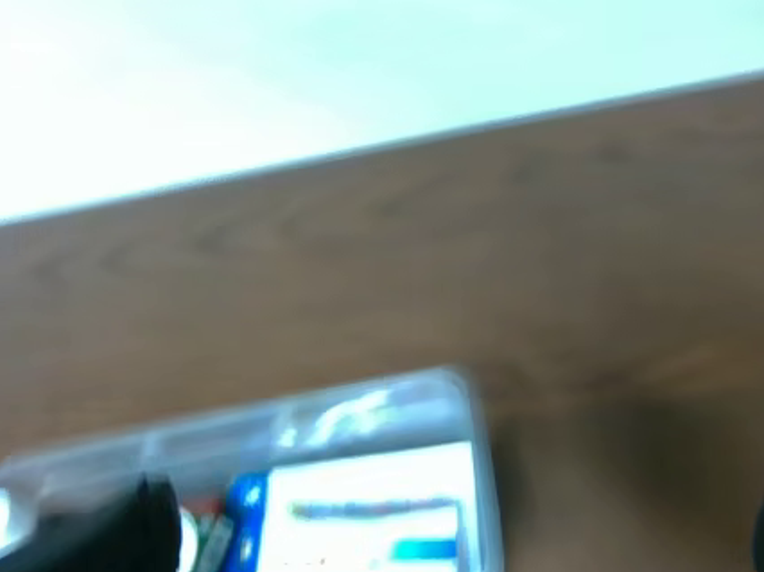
Q1. find the forward offset of the container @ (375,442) from the fingertips along the gripper's pointing direction
Measure in cm.
A1. 25.2 cm

Q2. left or right to line up w/ the container?
A2. left

